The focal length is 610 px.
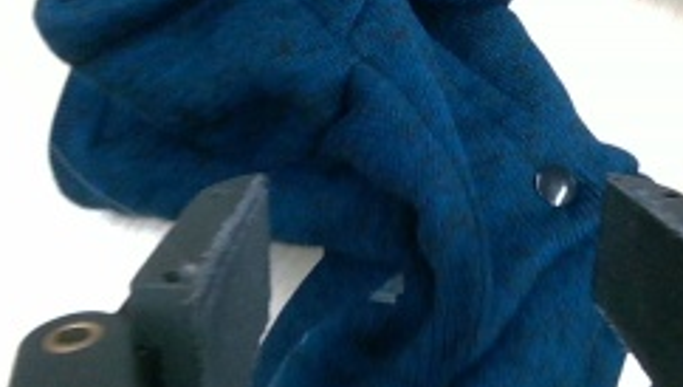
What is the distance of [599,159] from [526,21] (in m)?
0.099

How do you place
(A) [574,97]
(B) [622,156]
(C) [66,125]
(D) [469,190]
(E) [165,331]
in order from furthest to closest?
(A) [574,97]
(C) [66,125]
(B) [622,156]
(D) [469,190]
(E) [165,331]

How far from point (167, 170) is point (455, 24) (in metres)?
0.104

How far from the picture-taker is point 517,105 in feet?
0.614

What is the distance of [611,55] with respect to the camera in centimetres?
25.6

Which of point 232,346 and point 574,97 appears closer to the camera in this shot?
point 232,346

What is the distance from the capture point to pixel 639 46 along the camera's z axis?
257 millimetres

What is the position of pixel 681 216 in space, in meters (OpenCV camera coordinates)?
(0.048, 0.003, 0.082)

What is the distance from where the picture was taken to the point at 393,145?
163 mm

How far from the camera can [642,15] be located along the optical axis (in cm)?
26.1

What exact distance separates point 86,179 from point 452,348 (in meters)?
0.136

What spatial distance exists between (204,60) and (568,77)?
0.159 meters

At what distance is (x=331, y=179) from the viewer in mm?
183

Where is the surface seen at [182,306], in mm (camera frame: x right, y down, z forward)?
(-18, 13, 71)

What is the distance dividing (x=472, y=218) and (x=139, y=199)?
11.3 centimetres

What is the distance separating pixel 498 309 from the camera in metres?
0.162

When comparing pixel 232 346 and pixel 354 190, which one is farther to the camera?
pixel 354 190

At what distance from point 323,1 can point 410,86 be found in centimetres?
3.4

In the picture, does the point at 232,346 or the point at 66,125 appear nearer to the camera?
the point at 232,346

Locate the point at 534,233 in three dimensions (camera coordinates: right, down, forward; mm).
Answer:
(55, 11, 170)

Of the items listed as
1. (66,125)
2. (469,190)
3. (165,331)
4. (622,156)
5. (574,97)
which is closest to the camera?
(165,331)

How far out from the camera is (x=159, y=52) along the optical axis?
0.553ft

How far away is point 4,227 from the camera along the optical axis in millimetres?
236
